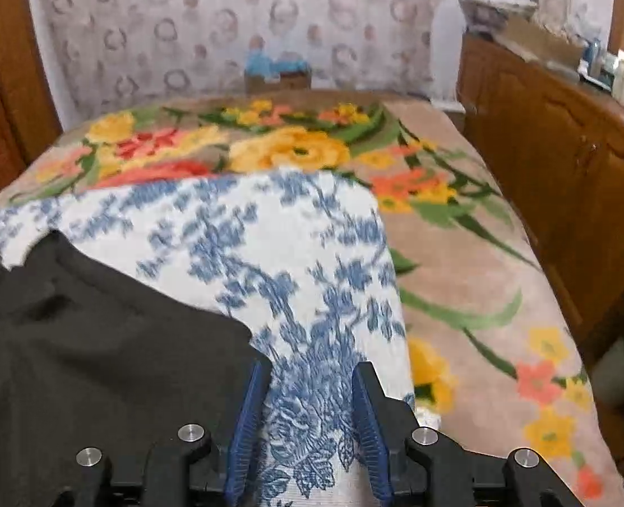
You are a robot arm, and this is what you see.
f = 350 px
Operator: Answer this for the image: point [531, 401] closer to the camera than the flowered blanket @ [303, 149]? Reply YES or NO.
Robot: YES
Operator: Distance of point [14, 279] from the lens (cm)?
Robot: Point [14, 279] sits about 17.7cm away.
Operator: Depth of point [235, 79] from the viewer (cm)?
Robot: It's about 174.0cm away.
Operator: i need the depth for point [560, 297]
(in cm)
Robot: Close to 101.3cm.
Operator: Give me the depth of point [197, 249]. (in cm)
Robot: About 20.2cm from the camera.
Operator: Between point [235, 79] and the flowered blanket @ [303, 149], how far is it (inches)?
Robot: Best guess: 46.7in.
